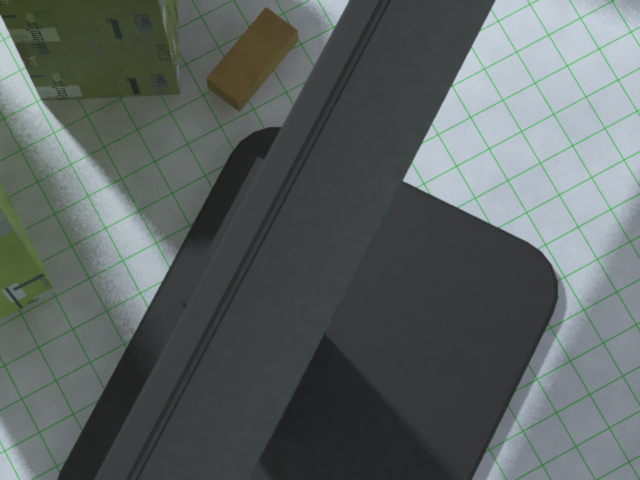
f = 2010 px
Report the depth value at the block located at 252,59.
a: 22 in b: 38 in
b
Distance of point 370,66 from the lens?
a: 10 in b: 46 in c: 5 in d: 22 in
d
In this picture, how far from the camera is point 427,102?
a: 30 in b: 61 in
a
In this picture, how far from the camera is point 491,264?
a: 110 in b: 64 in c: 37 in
c
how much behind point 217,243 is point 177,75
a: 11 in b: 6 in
a
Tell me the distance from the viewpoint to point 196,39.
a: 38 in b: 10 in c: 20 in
a
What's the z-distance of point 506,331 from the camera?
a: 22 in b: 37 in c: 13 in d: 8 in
b
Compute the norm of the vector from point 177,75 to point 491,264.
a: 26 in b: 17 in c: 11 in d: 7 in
d
